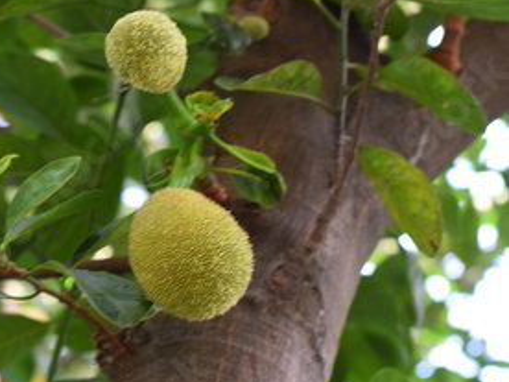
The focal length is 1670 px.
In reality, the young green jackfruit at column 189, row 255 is 8cm wide.
